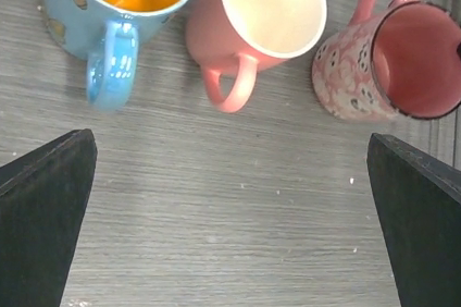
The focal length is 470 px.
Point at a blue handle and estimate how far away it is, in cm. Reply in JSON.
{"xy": [111, 60], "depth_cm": 26.2}
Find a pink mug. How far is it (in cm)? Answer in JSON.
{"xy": [389, 71], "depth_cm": 41.4}
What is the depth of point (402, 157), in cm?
12.1
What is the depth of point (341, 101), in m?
0.393
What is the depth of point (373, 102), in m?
0.354
